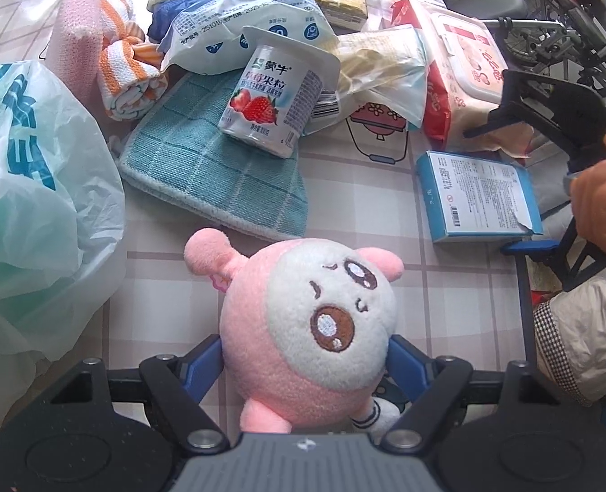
1. I need to know: is the pink plush located at (302,329) over 5 cm from the camera? True or false?
true
2. I need to know: is the spot at (341,169) over 40 cm from the camera? True or false?
false
3. I need to know: is the spot at (178,87) over 30 cm from the camera? True or false?
false
4. I need to know: is the spot at (285,342) over 5.8 cm from the camera? True or false?
true
